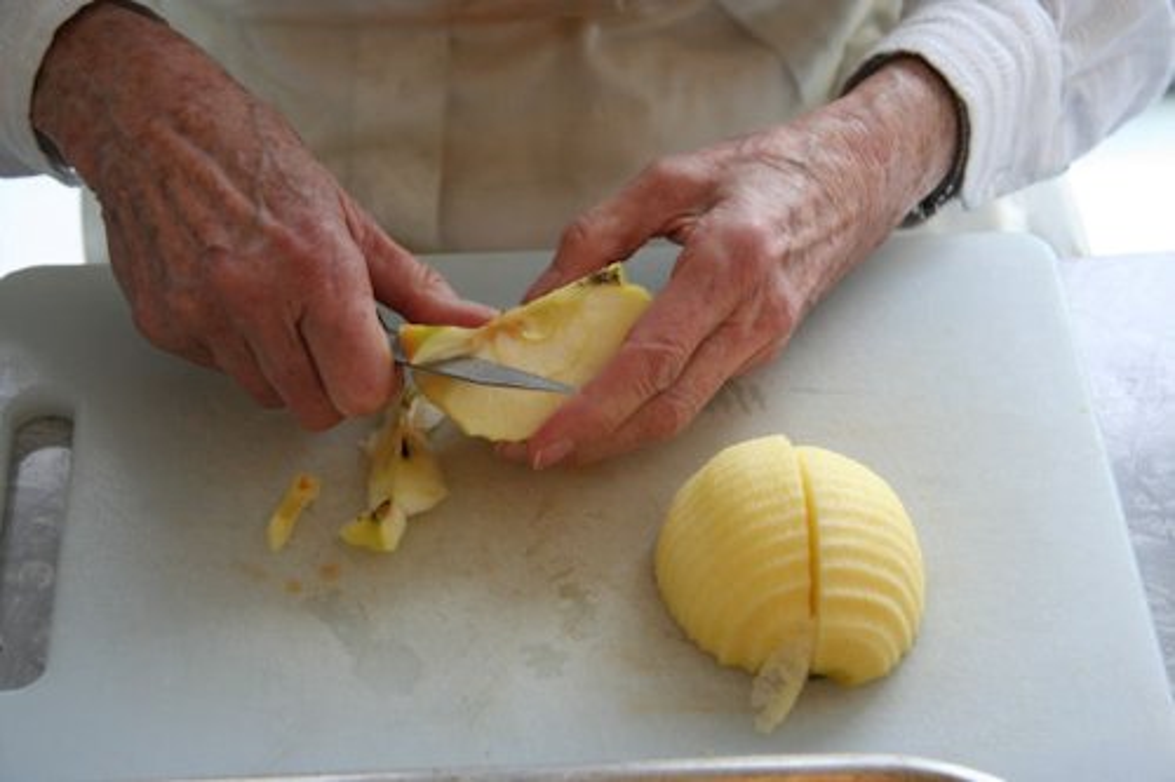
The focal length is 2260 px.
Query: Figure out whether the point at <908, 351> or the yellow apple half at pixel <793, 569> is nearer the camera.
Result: In the comparison between the yellow apple half at pixel <793, 569> and the point at <908, 351>, the closer to the camera is the yellow apple half at pixel <793, 569>.
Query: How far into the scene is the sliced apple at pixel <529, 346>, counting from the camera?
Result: Measured from the camera, the sliced apple at pixel <529, 346> is 62.9 centimetres away.
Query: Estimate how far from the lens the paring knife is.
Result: The range from the camera to the paring knife is 62.3 centimetres.
